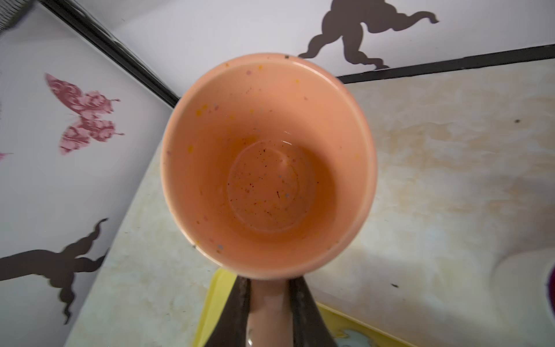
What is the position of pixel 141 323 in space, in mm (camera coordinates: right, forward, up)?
(-251, 382, -292)

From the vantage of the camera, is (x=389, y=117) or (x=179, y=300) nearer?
(x=389, y=117)

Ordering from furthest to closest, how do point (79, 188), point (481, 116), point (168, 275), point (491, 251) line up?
1. point (79, 188)
2. point (168, 275)
3. point (481, 116)
4. point (491, 251)

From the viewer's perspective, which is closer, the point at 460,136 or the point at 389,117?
the point at 460,136

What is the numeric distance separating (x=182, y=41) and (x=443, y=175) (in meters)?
0.57

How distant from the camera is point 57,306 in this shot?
1.624 ft

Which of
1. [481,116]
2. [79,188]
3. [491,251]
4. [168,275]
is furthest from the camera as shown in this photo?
[79,188]

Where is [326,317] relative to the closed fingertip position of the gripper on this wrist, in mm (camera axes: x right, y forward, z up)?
(75, 155, -134)

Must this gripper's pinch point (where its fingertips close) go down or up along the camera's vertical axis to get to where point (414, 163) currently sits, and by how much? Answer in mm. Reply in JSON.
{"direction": "up", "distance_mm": 52}

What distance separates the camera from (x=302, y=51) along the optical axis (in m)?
0.40

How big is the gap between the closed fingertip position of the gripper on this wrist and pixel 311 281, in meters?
0.22

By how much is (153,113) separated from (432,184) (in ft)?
2.46

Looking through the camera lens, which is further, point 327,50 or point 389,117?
point 327,50

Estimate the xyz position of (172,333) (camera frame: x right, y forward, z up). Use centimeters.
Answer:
(-17.0, 34.3, -27.9)

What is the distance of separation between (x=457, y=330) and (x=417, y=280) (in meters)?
0.05

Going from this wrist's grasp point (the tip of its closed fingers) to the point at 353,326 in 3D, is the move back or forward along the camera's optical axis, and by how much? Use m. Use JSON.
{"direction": "forward", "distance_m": 0.140}

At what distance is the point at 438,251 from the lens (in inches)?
9.00

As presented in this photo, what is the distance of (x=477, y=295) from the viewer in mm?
203

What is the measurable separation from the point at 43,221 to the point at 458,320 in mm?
782

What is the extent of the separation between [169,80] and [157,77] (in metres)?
0.04

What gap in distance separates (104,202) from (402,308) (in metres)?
0.71

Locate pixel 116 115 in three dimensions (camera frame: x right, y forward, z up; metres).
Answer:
(-0.447, 0.570, 0.136)

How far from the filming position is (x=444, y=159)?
260 mm

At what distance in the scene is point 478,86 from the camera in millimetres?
275

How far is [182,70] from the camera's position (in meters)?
0.56

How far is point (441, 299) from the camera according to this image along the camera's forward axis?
0.21m

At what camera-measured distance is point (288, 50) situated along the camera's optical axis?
408mm
